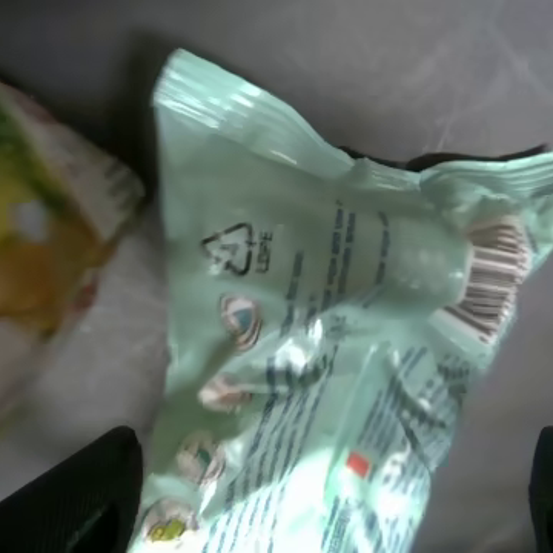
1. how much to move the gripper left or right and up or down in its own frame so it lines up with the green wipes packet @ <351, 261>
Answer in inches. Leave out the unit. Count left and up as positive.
[-0.2, 1.3]
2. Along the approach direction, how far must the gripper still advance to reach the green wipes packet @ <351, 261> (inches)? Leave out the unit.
0.6
